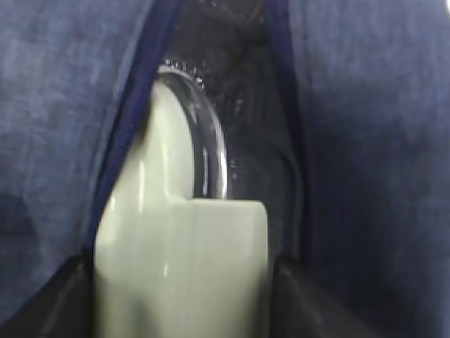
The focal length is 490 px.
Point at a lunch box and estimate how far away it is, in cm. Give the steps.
Position in the image: (181, 295)
Edge pixels: (95, 255), (268, 262)
Span in the image = √((268 − 95)² + (262 − 255)²) = 173 px
True span ≈ 3.8 cm
Depth = focal length × true span / span in the image = 490 × 3.8 / 173 = 10.8 cm
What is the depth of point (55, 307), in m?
0.091
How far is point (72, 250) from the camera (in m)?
0.129
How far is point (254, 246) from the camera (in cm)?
10.2
